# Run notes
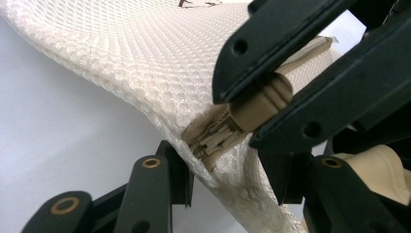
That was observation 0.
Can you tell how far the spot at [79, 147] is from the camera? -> About 4.0 in from the camera.
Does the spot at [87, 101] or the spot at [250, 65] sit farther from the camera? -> The spot at [87, 101] is further.
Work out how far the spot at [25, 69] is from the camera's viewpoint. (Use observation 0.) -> Looks like 4.2 in.
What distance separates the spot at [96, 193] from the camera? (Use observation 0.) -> That's 3.7 in.
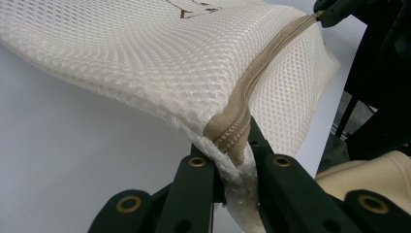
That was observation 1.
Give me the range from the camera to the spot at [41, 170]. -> Somewhere near 4.3 in.
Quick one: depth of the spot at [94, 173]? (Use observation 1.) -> The depth is 4.6 in.
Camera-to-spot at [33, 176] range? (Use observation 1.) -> Roughly 4.2 in.
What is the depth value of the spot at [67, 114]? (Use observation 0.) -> Approximately 4.1 in.
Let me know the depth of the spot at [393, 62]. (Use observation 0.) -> I'd say 1.4 in.
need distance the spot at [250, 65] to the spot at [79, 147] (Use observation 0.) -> About 3.7 in apart.
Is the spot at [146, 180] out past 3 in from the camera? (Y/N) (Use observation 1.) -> Y
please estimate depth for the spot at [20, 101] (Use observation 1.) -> 4.8 in.
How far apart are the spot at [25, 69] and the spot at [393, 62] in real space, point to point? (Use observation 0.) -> ~5.6 in
